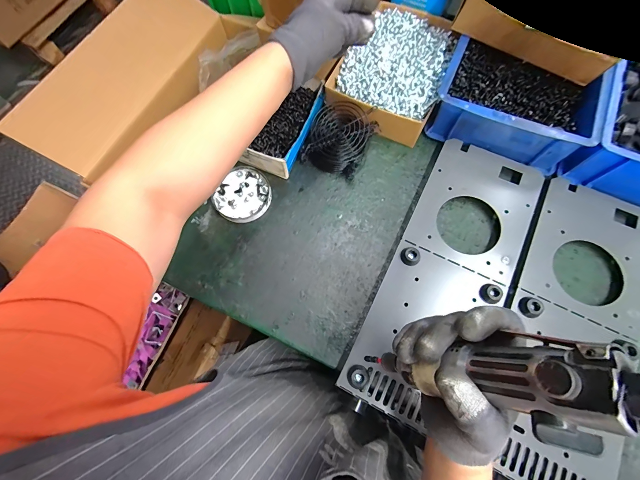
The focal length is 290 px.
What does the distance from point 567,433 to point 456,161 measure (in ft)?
1.200

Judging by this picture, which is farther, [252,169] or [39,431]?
[252,169]

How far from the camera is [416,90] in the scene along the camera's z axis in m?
0.422

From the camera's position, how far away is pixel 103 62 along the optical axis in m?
0.660

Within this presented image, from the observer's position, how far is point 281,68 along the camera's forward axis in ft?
0.948

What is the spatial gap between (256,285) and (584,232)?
1.502ft

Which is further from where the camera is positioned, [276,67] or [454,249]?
[454,249]

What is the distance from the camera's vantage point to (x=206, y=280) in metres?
0.403

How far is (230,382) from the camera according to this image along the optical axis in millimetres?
294

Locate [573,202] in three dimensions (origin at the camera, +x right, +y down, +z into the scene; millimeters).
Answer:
(359, -53, 408)

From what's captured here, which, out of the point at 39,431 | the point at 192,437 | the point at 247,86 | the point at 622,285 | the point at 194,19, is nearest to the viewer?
the point at 39,431

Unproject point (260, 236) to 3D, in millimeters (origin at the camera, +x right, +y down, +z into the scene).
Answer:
(-87, -6, 422)

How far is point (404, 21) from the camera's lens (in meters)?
0.476

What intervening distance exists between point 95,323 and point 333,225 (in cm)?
29.8

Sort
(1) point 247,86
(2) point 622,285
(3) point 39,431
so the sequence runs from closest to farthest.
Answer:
(3) point 39,431
(1) point 247,86
(2) point 622,285

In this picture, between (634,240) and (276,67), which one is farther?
(634,240)

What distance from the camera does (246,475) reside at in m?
0.215

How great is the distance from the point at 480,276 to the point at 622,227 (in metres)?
0.215

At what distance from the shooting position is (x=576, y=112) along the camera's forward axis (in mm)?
408

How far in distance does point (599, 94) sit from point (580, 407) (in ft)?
1.447

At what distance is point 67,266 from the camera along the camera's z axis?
0.622 ft

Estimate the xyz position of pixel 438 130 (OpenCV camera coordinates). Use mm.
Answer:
(185, -170, 447)

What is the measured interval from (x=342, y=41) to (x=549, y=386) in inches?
13.64
